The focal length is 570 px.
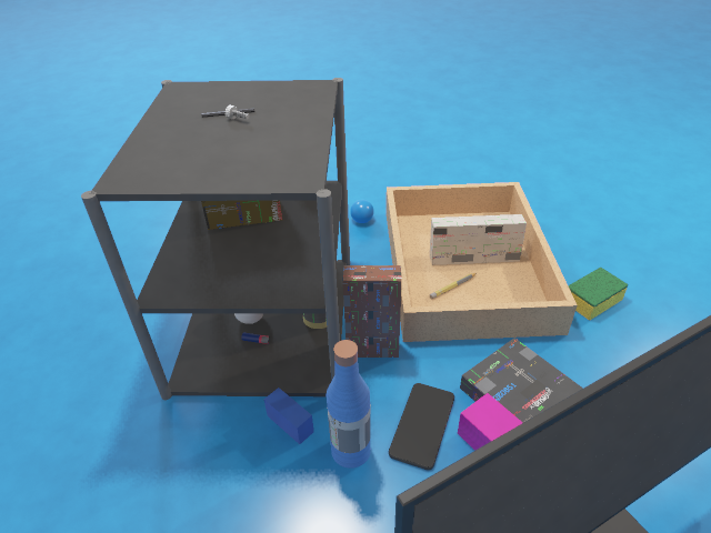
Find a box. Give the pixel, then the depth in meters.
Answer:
(372, 309), 0.927 meters

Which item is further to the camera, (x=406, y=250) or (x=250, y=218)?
(x=406, y=250)

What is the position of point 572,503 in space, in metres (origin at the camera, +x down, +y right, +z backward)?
(0.231, 0.211, -0.555)

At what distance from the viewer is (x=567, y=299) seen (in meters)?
0.998

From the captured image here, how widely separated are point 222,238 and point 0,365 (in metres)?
0.472

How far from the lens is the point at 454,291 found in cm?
112.5

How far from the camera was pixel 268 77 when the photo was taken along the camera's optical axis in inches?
77.89

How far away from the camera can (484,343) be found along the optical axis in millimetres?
1024

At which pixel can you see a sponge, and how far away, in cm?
(597, 292), 105.9 cm

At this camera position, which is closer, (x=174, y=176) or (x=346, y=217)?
(x=174, y=176)

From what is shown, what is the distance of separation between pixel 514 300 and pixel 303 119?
546 millimetres

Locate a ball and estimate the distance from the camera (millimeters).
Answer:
(361,211), 1273 millimeters

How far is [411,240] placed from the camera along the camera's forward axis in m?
1.253

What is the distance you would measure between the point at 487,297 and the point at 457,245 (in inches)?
4.81

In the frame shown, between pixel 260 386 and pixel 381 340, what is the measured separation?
21.8 cm

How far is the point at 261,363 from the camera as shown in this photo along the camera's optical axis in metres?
0.988

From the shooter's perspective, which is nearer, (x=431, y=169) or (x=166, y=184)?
(x=166, y=184)

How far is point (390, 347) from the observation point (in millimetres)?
985

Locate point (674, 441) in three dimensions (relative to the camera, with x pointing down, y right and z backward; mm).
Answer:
(192, 351, -627)

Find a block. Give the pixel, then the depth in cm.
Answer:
[289,415], 86.4 cm

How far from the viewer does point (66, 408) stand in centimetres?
93.9
